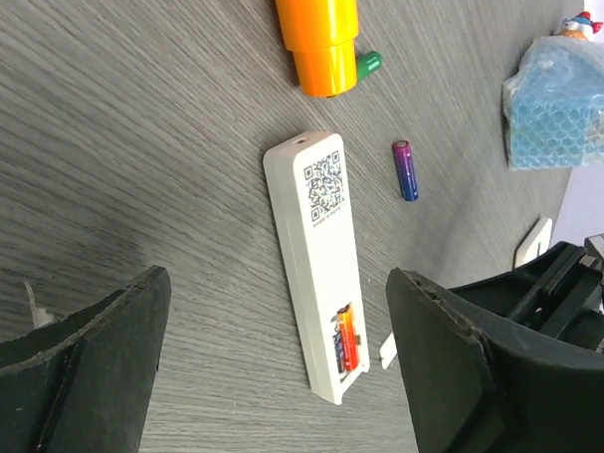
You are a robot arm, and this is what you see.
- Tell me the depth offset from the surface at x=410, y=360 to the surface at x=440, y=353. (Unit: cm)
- Roughly -2.4 cm
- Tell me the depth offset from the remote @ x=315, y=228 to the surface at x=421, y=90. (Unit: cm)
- Roughly 9.8 cm
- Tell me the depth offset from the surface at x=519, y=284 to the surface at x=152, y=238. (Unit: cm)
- Roughly -14.2 cm
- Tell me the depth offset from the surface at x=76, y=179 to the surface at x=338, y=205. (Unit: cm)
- Roughly 7.4 cm
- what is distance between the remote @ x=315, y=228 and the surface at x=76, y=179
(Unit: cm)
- Roughly 10.0 cm
